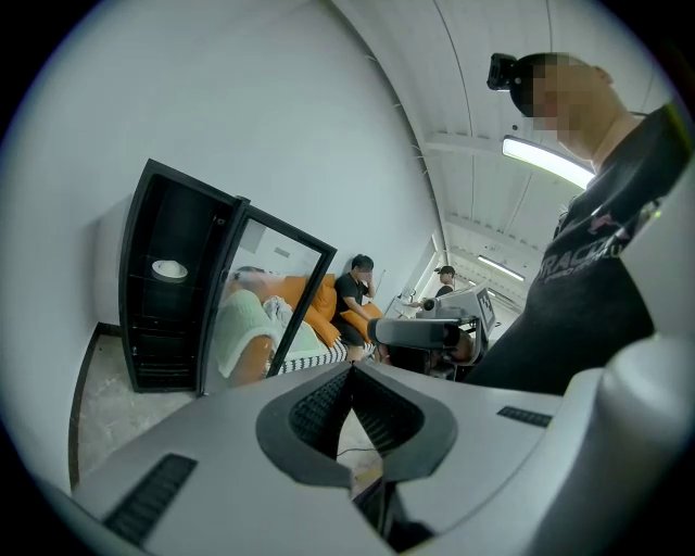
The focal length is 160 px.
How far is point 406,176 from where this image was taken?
184.1 cm

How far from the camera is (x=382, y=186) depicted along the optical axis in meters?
1.643

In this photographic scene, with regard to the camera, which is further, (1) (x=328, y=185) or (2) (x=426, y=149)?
(2) (x=426, y=149)

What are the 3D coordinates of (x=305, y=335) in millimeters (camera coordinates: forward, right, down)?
(1056, -294, 384)

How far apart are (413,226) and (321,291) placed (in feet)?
6.011

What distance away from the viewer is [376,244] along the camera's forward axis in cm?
196.4

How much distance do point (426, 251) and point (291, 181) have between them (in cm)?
286.5

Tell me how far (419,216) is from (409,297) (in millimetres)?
1663

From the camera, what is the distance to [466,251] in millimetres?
3543

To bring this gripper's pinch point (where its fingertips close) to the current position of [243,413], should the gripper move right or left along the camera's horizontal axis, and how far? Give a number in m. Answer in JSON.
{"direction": "left", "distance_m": 0.049}

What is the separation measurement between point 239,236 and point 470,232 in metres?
3.735

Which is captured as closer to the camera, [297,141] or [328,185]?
[297,141]

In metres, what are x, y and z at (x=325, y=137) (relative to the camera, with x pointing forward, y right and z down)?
(1.030, -0.185, -1.093)

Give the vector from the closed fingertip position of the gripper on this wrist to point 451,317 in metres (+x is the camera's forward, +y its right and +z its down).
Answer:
(0.068, 0.116, -0.005)

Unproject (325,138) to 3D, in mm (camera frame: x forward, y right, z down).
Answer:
(1034, -185, -1085)

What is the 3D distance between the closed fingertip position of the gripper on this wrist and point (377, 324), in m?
0.046

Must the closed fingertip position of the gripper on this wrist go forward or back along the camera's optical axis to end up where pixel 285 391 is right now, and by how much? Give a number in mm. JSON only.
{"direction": "back", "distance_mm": 44}

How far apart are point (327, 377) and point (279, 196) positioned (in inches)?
48.40

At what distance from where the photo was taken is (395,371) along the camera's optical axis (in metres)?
0.089

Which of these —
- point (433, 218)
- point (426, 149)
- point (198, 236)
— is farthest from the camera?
point (433, 218)

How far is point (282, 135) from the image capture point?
84.1cm

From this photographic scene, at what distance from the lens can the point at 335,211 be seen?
1.390 m

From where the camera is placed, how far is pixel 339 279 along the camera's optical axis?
1.658 m

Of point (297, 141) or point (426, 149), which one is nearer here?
point (297, 141)

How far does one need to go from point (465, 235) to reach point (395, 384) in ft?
12.910

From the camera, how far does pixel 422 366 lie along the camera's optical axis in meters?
0.179

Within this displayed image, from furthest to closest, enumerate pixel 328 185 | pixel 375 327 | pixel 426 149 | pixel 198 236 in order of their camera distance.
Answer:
pixel 426 149 > pixel 328 185 > pixel 198 236 > pixel 375 327
